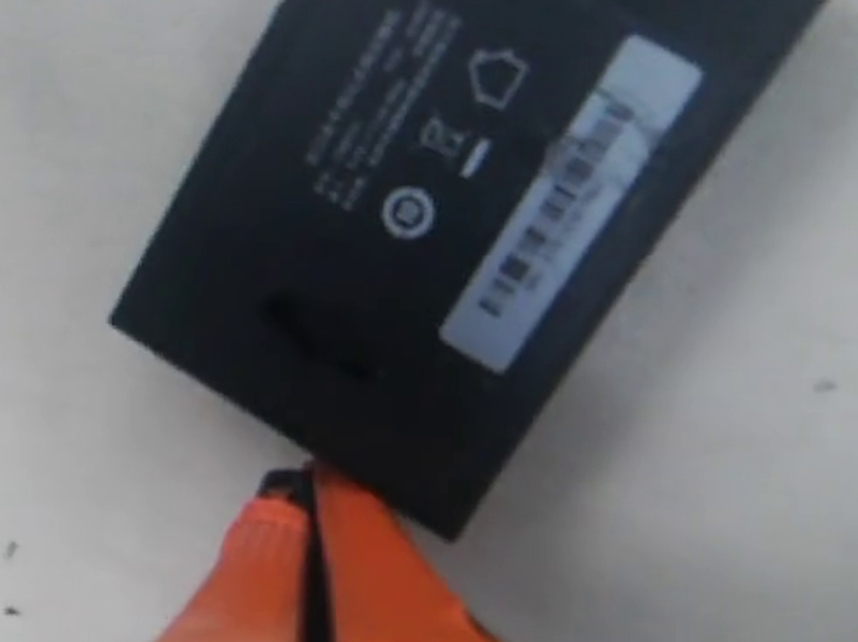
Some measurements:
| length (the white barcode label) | 4 centimetres. |
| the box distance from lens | 10 centimetres. |
